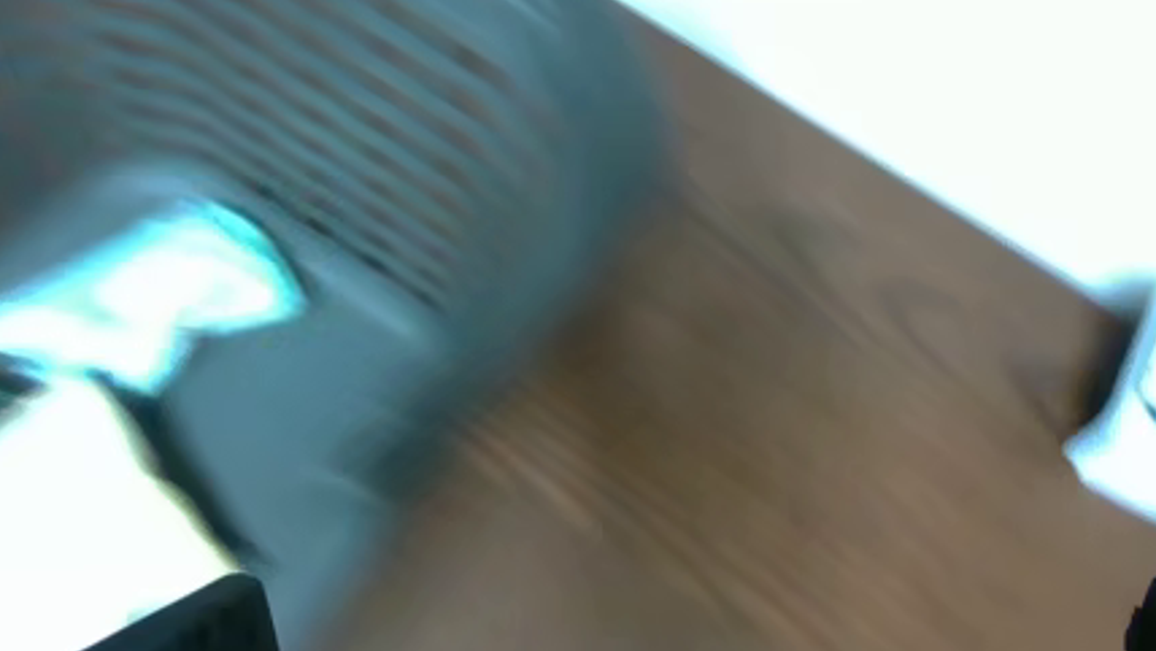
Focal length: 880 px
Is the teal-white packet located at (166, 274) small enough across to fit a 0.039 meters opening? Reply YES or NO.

NO

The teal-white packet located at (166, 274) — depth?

42.0 centimeters

